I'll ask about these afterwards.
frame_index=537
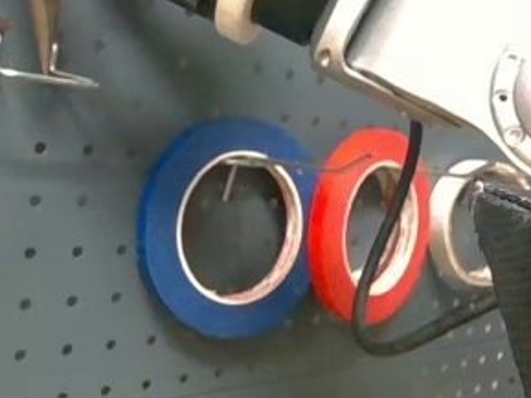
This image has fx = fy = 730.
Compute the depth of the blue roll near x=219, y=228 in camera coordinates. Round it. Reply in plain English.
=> The blue roll near x=219, y=228 appears at a camera distance of 39 centimeters.
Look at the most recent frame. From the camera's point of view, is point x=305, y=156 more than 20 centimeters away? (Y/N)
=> Y
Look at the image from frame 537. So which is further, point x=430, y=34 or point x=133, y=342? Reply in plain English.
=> Looking at point x=430, y=34 and point x=133, y=342, the one further back is point x=133, y=342.
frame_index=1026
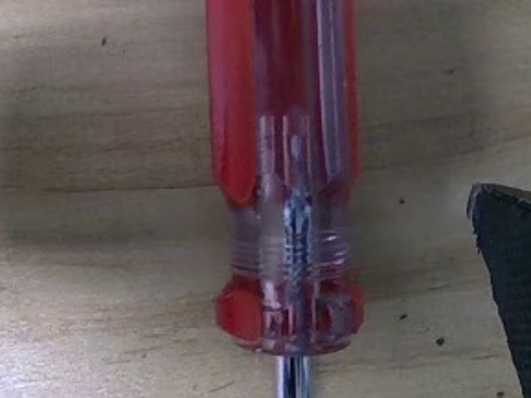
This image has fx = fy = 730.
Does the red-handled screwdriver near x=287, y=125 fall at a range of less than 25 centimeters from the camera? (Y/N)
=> Y
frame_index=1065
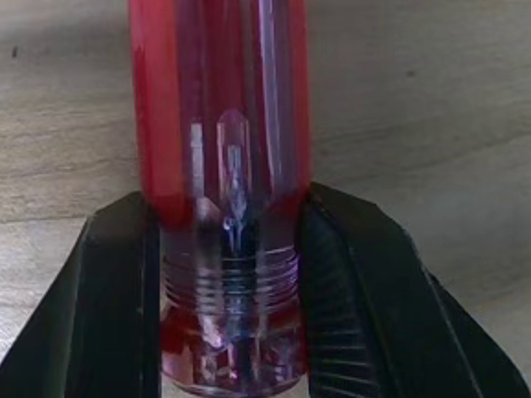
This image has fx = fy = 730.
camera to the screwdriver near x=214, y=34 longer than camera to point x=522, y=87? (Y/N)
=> N
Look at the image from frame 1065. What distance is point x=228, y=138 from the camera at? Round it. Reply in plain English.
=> Relative to the camera, point x=228, y=138 sits at a depth of 9 centimeters.
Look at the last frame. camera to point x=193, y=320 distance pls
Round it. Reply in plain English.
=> Point x=193, y=320 lies at roughly 9 centimeters from the camera.
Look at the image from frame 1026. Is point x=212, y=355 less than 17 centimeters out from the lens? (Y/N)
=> Y
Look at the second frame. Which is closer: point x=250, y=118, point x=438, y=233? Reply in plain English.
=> For point x=250, y=118 versus point x=438, y=233, closer to the camera is point x=250, y=118.
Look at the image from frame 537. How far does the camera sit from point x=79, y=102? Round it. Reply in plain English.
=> Seen from the camera, point x=79, y=102 lies at a depth of 33 centimeters.
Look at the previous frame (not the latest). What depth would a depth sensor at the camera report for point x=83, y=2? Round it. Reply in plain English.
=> The range from the camera to point x=83, y=2 is 11 centimeters.
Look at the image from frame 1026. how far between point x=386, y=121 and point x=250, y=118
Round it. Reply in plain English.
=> The actual distance between point x=386, y=121 and point x=250, y=118 is close to 3 centimeters.
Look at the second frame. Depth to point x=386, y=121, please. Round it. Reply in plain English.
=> The distance from the camera to point x=386, y=121 is 13 centimeters.
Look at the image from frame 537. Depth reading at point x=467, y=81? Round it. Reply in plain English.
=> The depth at point x=467, y=81 is 24 centimeters.
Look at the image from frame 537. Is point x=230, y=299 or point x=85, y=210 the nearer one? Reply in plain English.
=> Weighing point x=230, y=299 against point x=85, y=210 for camera distance, the nearer is point x=85, y=210.
